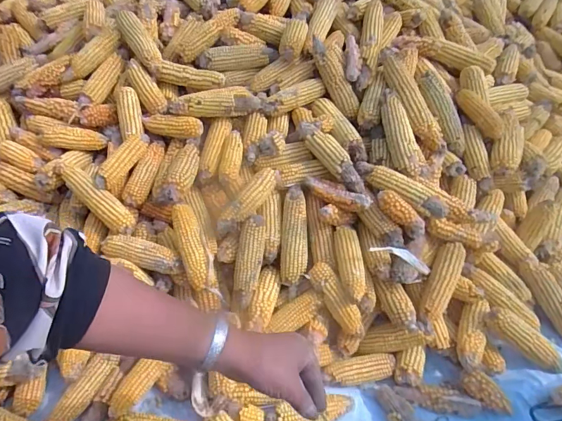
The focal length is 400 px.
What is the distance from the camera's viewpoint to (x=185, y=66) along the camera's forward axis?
0.863 m

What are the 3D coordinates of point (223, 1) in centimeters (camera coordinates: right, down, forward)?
(-14.7, -53.2, 102.0)

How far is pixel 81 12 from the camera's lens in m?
0.920

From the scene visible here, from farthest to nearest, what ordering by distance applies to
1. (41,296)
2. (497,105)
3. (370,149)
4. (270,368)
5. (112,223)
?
(497,105), (370,149), (112,223), (270,368), (41,296)

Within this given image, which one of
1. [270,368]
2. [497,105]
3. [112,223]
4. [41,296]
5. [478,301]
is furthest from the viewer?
[497,105]

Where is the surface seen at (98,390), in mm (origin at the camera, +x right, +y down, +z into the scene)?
(-321, 317, 690)

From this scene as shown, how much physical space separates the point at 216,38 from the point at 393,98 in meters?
0.421

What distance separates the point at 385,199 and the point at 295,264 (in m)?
0.209

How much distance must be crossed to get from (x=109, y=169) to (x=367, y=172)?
49.7 centimetres

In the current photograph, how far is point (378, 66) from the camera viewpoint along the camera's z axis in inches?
36.90

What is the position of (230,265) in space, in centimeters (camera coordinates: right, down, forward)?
(-10.3, 11.1, 80.9)

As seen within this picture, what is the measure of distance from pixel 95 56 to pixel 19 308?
2.422ft

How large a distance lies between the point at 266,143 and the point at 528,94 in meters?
0.761

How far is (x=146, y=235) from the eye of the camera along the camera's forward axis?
781mm

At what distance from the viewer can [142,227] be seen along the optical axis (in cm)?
78.3

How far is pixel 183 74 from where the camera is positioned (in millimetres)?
863

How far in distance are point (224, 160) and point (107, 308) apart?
0.483 meters

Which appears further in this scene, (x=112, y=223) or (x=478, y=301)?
(x=478, y=301)

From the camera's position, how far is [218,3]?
1.007 metres

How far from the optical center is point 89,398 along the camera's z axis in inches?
26.94

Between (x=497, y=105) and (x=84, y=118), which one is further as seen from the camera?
(x=497, y=105)

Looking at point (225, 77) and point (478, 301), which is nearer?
point (478, 301)

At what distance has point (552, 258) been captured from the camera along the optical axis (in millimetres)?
930
